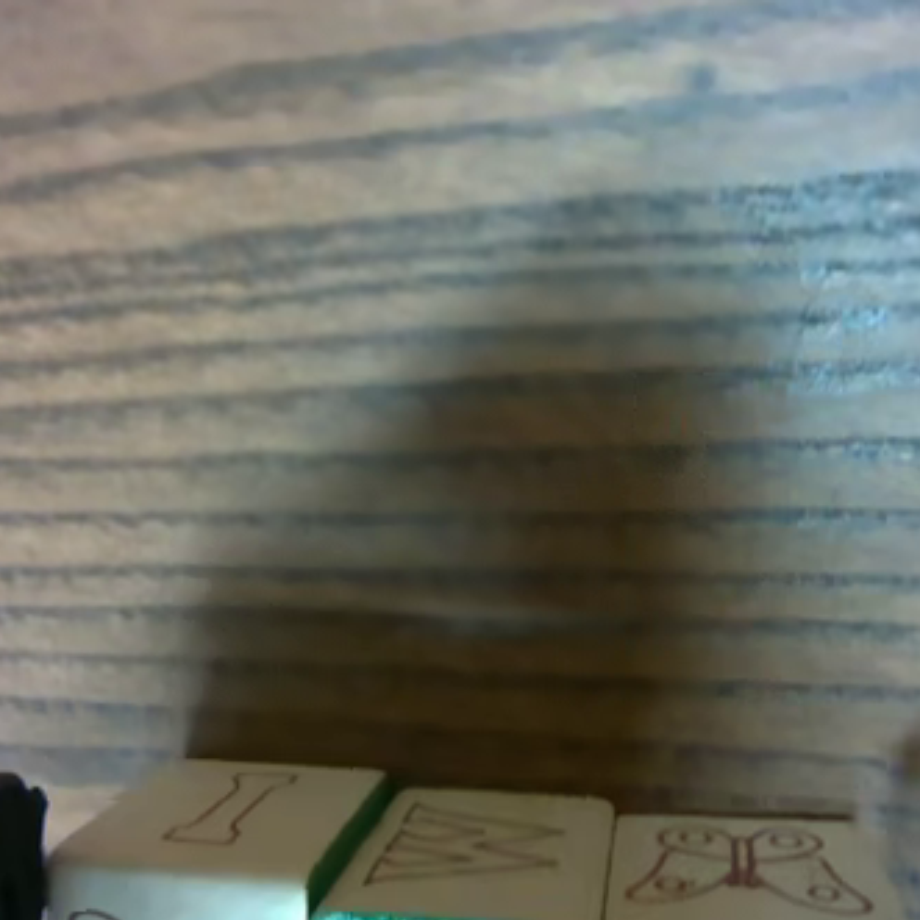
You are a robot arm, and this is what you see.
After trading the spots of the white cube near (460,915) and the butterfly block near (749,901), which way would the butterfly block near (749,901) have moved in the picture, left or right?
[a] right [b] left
[b] left
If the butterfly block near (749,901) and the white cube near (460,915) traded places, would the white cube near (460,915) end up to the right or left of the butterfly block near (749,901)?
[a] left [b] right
[b] right
